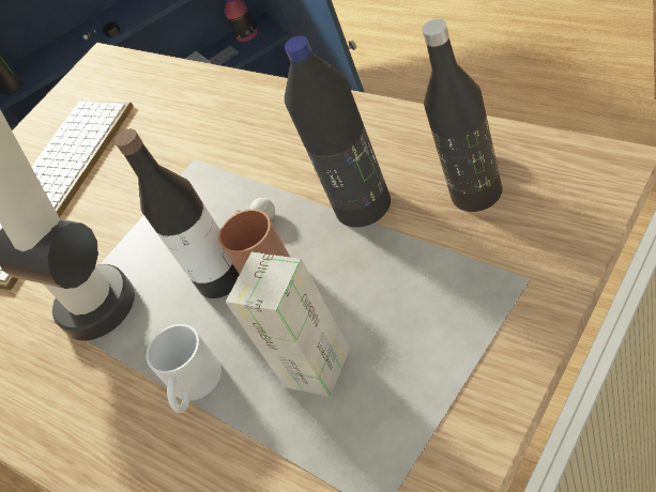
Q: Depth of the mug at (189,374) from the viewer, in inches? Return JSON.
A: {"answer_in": 43.7}
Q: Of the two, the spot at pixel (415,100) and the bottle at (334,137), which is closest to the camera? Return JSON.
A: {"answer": "bottle at (334,137)"}
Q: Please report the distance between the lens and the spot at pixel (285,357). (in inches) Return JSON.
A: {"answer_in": 40.8}
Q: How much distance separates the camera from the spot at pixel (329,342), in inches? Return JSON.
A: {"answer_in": 41.9}
